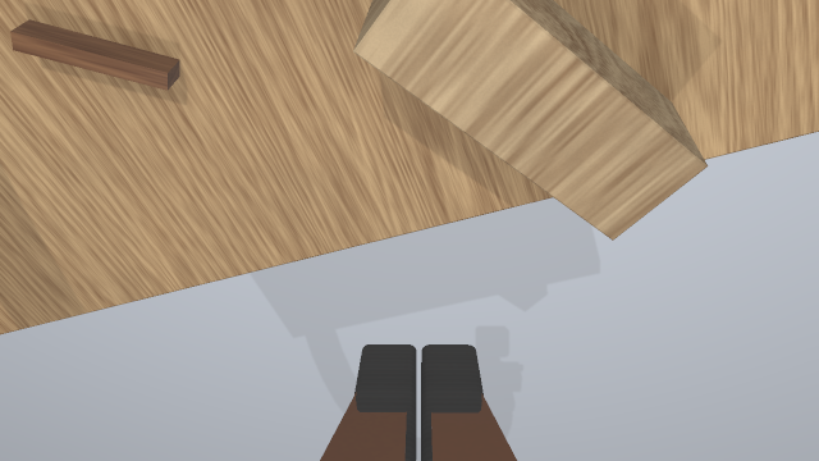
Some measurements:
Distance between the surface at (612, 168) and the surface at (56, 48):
243 millimetres
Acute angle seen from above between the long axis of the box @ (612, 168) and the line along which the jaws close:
37 degrees
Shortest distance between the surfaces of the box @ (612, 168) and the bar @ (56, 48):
95 millimetres
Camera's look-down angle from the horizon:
52 degrees
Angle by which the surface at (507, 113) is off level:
0 degrees
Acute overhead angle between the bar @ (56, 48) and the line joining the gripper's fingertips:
15 degrees
